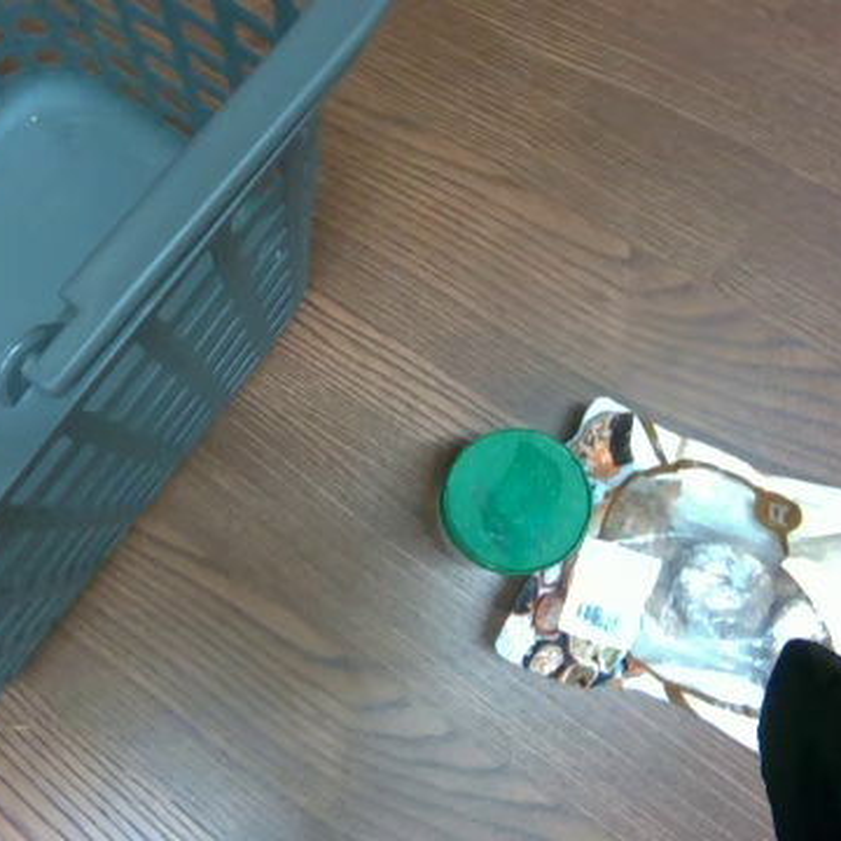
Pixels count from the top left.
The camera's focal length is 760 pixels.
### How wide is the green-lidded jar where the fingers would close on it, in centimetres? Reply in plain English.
I'd say 7 cm.

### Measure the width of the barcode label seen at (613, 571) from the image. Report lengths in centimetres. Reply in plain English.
Best guess: 4 cm.

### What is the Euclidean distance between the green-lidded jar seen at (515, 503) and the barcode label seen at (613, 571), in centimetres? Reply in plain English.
Straight line: 11 cm.

